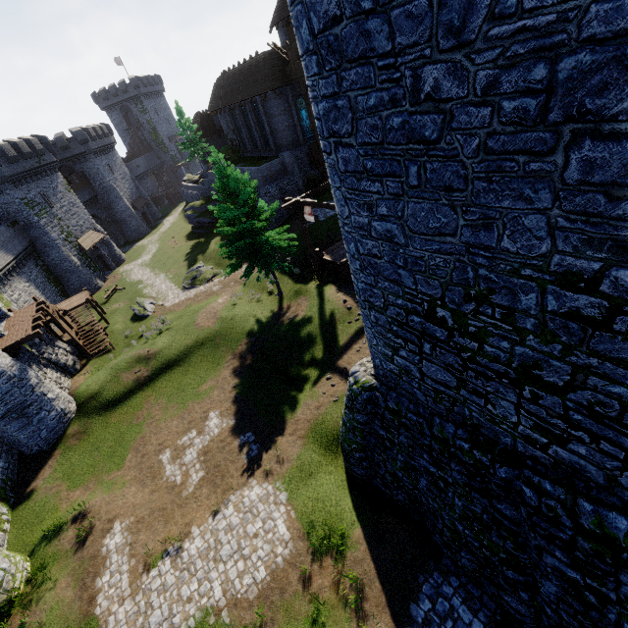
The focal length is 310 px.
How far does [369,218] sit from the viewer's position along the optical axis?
5.86 m

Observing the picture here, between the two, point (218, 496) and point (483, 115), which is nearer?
point (483, 115)

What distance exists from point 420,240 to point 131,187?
67475mm

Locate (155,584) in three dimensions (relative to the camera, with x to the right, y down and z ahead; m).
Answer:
(-5.81, 9.91, 11.51)

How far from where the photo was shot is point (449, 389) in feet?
22.6

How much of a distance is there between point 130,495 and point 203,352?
9.91 meters

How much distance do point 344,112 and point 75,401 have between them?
24.8m

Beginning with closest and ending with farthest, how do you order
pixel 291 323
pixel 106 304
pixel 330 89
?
pixel 330 89 < pixel 291 323 < pixel 106 304

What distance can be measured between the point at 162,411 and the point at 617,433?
69.4ft

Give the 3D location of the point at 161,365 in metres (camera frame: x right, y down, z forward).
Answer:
(-11.02, 3.72, 22.67)

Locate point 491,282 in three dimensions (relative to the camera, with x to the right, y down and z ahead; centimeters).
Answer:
(259, -47, 459)

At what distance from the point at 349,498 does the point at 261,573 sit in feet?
12.8

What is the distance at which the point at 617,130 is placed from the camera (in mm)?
2760

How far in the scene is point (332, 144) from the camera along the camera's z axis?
18.2ft

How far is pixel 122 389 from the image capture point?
21641 millimetres

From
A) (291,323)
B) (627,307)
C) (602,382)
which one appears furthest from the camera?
(291,323)

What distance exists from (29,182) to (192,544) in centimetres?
4318

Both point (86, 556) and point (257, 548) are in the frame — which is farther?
point (86, 556)

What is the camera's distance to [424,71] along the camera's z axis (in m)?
3.71

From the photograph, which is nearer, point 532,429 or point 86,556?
point 532,429

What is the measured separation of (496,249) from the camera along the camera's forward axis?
4254mm

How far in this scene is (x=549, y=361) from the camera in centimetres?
458

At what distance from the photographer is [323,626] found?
9.23 m
